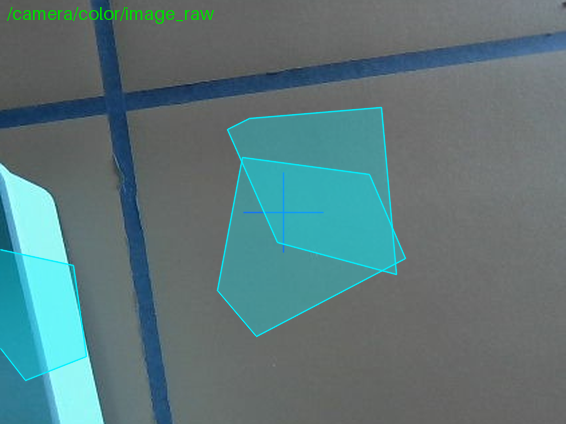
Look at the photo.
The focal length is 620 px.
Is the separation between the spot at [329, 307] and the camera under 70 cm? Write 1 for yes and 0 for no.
1
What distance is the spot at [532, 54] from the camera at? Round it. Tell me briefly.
It's 37 cm away.
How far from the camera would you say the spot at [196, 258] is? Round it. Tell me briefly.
I'd say 35 cm.
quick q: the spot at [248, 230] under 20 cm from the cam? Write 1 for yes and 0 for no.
0
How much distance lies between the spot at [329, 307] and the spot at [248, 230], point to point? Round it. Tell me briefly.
Looks like 7 cm.
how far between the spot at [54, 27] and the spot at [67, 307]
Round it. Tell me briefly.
16 cm
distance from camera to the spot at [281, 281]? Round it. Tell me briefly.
36 cm.
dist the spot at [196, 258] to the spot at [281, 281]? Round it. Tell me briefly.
5 cm or so.
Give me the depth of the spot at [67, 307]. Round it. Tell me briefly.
Maybe 31 cm.
